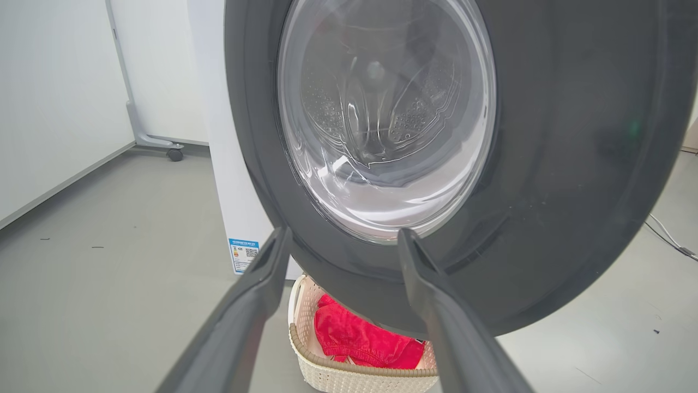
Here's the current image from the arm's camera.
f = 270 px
- pixel (191, 139) distance to camera: 1081 millimetres.
- line length pixel (191, 139) to pixel (212, 43): 844 millimetres.
- closer: pixel (124, 349) or pixel (212, 43): Pixel (212, 43).
- distance camera to pixel (181, 123): 1041 millimetres.
- camera depth of pixel (283, 337): 545 millimetres.
- 3D dist pixel (619, 330) to pixel (570, 343): 184 millimetres.
